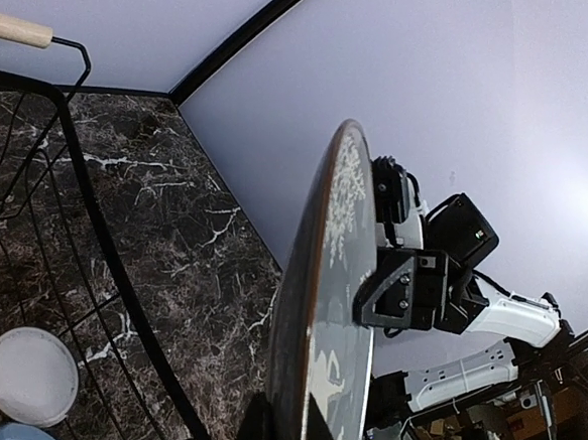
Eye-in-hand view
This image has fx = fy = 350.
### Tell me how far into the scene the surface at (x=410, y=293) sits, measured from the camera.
26.8 cm

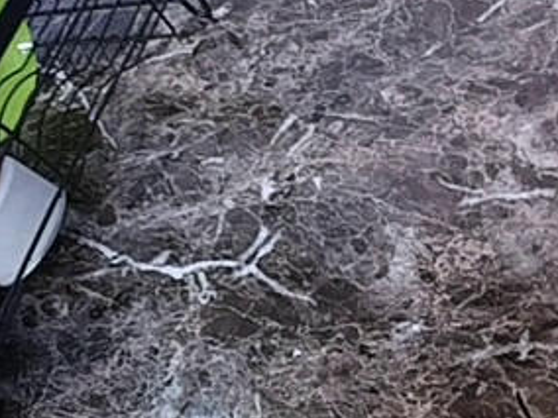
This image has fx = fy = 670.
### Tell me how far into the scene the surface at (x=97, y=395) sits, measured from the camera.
36.6 cm

